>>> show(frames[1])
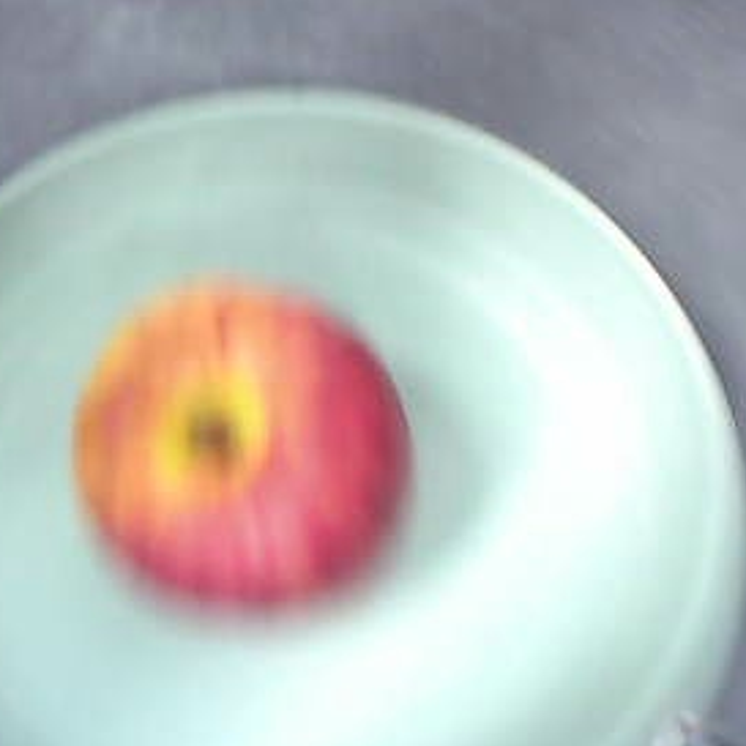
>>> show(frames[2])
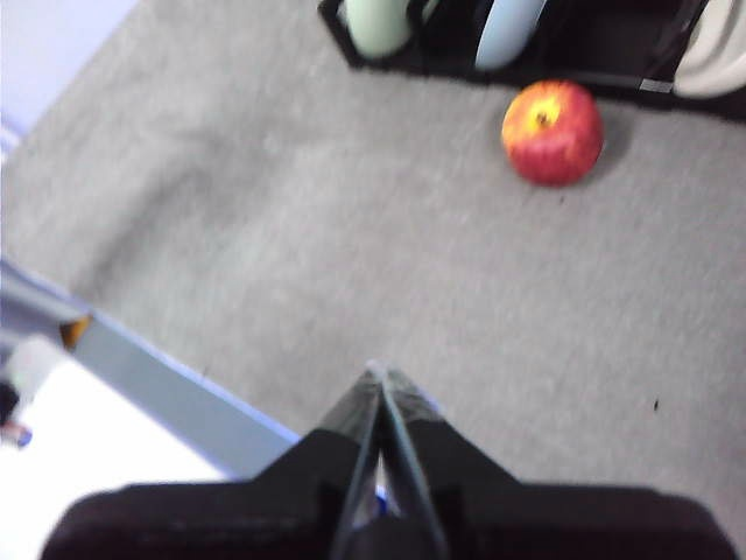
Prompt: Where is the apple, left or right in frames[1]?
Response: left

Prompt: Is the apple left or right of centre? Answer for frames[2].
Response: right

